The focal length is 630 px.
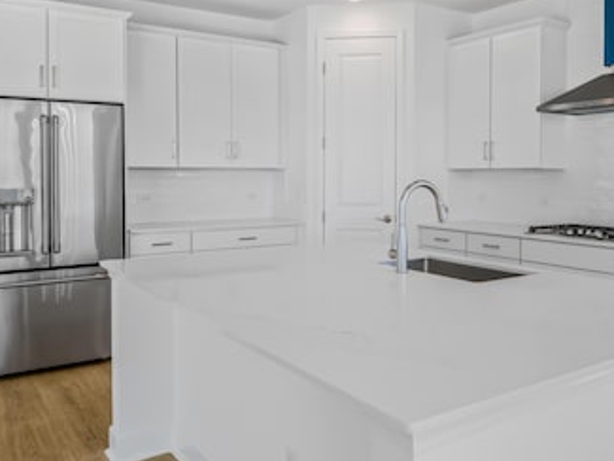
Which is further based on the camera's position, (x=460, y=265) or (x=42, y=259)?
(x=42, y=259)

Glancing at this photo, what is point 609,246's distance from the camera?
3.50 meters

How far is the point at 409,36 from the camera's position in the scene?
16.0 feet

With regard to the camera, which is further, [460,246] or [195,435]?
[460,246]

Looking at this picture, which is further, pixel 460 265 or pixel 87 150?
pixel 87 150

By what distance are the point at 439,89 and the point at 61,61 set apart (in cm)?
276

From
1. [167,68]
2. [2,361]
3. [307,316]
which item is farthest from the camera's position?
[167,68]

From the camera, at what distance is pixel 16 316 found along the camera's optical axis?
166 inches

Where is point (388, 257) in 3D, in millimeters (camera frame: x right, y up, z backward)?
(367, -119, -2800)

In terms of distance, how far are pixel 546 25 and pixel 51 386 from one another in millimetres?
3996

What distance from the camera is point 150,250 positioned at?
4.70 m

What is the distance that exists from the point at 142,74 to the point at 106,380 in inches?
87.1

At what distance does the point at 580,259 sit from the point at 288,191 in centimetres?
257

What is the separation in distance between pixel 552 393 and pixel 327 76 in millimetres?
4120

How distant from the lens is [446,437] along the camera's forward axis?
1150mm

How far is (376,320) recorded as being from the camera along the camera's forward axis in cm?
170

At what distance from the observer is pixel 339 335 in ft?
5.12

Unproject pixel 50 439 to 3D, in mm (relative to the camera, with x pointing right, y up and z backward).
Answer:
(-1202, -985, -3236)

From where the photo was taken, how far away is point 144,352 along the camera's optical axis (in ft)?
9.57

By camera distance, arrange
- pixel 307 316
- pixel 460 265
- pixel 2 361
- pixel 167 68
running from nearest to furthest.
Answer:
pixel 307 316, pixel 460 265, pixel 2 361, pixel 167 68

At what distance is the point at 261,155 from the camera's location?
536 cm

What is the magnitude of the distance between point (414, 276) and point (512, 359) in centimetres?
105

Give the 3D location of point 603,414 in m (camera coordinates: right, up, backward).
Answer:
(0.68, -0.42, -1.39)
